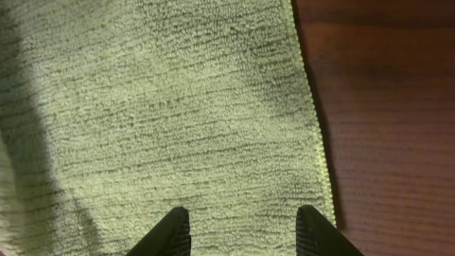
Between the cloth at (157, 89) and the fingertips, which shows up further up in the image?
The cloth at (157, 89)
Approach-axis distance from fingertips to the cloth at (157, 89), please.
7.4 cm
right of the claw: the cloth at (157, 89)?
Nope
